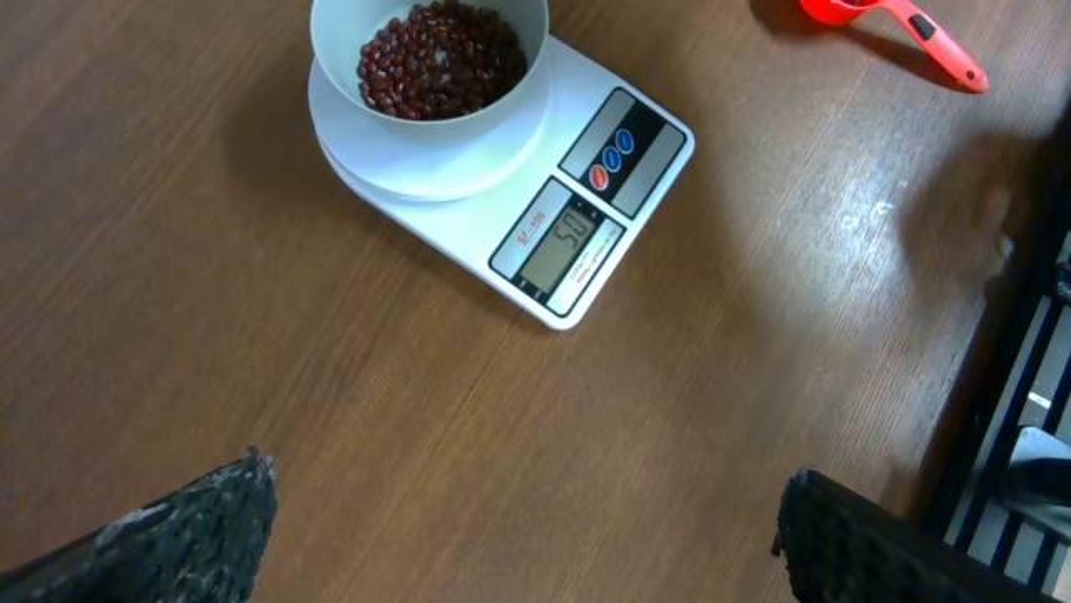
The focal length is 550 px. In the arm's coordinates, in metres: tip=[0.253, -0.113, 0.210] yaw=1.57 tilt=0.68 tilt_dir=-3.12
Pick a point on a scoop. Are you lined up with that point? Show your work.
Scoop: pixel (961, 64)
Where the gripper would land if lowered straight down: (539, 449)
Error right in the image ≈ 0.281 m
Error up in the image ≈ 0.252 m
Image right, in the arm's axes = (cos(yaw), sin(yaw)) = (cos(1.57), sin(1.57)) = (0.001, 1.000)
Image up, in the arm's axes = (-sin(yaw), cos(yaw)) = (-1.000, 0.001)
Move = error right × image right + error up × image up = 0.281 × (0.001, 1.000) + 0.252 × (-1.000, 0.001) = (-0.252, 0.281) m
New position = tip + move = (0.253, -0.113) + (-0.252, 0.281) = (0.001, 0.168) m
Length of the move = √((-0.252)² + 0.281²) = 0.377 m
Lined up (within 0.02 m)? 0.377 ≥ 0.02, so no
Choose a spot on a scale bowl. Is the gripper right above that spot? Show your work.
Scale bowl: pixel (340, 41)
Where the gripper would land if lowered straight down: (539, 449)
Error right in the image ≈ -0.110 m
Error up in the image ≈ 0.215 m
Image right, in the arm's axes = (cos(yaw), sin(yaw)) = (cos(1.57), sin(1.57)) = (0.001, 1.000)
Image up, in the arm's axes = (-sin(yaw), cos(yaw)) = (-1.000, 0.001)
Move = error right × image right + error up × image up = -0.110 × (0.001, 1.000) + 0.215 × (-1.000, 0.001) = (-0.215, -0.110) m
New position = tip + move = (0.253, -0.113) + (-0.215, -0.110) = (0.038, -0.223) m
Length of the move = √((-0.215)² + (-0.110)²) = 0.242 m
Lined up (within 0.02 m)? 0.242 ≥ 0.02, so no
